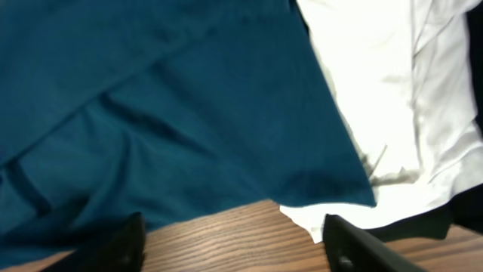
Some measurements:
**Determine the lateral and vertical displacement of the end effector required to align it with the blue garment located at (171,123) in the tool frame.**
left by 77 mm, down by 31 mm

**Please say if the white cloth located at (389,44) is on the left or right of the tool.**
right

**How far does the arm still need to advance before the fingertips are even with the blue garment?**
approximately 183 mm

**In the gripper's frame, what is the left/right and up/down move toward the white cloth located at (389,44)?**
right by 121 mm, up by 57 mm

